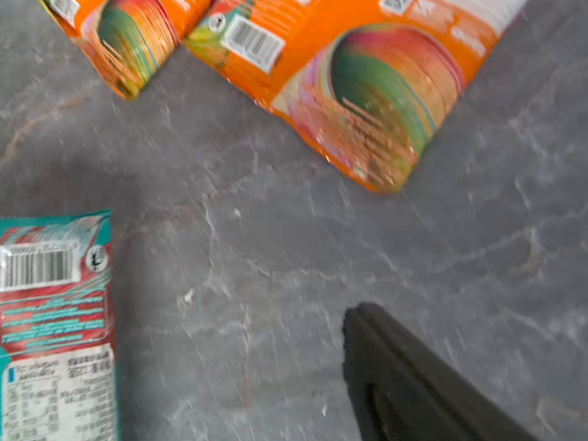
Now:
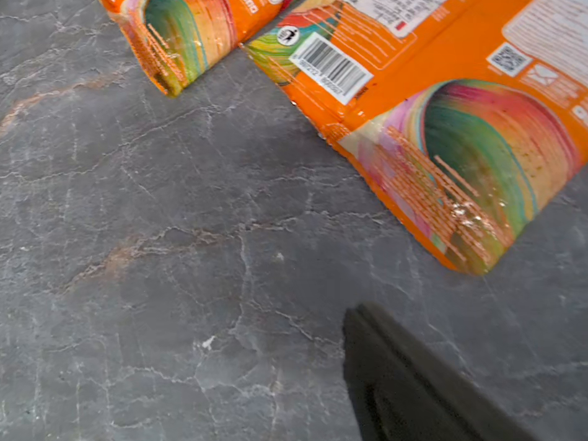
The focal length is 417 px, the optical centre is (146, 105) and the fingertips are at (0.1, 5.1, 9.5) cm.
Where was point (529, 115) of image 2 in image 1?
[416, 46]
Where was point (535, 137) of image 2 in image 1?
[421, 63]
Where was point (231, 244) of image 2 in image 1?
[197, 211]
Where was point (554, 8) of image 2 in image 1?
out of view
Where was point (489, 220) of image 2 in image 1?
[393, 144]
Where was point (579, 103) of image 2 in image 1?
[455, 25]
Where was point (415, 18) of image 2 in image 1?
out of view
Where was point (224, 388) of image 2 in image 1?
[205, 330]
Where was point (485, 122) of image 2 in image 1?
[379, 60]
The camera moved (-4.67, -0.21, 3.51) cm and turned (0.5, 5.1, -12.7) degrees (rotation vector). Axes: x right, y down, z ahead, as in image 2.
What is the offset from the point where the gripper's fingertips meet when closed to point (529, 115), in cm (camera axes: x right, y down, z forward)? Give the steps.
Match in image 1: (416, 46)
Lens distortion: small
Without the rotation = (416, 46) rotated by (-0.5, -5.1, 12.7) degrees = (372, 106)
Parallax in x = 372 - 529 = -157 px
Pixels from centre = 372 - 146 = 226 px
Depth = (focal length * move right - pixels from centre * move ahead) / parallax = (417 * (-4.67) - 226 * 3.51) / (-157) = (-1947.39 - 793.26) / (-157) = -2740.65 / (-157) = 17.5 cm
Right of the camera = (x - centre x) * depth / focal length = (529 - 146) * 17.5 / 417 = 16.1 cm
Down from the camera = (y - centre y) * depth / focal length = (115 - 105) * 17.5 / 417 = 0.4 cm
From the fingertips = (right, down, depth) - fingertips = (16.1, 0.4, 17.5) - (0.1, 5.1, 9.5) = (16.0, -4.7, 8.0) cm
Is that point where the fingertips would close? no
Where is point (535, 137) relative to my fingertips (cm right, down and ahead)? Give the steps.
Match in image 1: (421, 63)
Lens distortion: small
Without the rotation = (421, 63) rotated by (-0.5, -5.1, 12.7) degrees = (373, 123)
Parallax in x = 373 - 535 = -162 px
Pixels from centre = 373 - 146 = 227 px
Depth = (focal length * move right - pixels from centre * move ahead) / parallax = (417 * (-4.67) - 227 * 3.51) / (-162) = (-1947.39 - 796.77) / (-162) = -2744.16 / (-162) = 16.9 cm
Right of the camera = (x - centre x) * depth / focal length = (535 - 146) * 16.9 / 417 = 15.8 cm
Down from the camera = (y - centre y) * depth / focal length = (137 - 105) * 16.9 / 417 = 1.3 cm
From the fingertips = (right, down, depth) - fingertips = (15.8, 1.3, 16.9) - (0.1, 5.1, 9.5) = (15.7, -3.8, 7.4) cm
Is that point where the fingertips would close? no
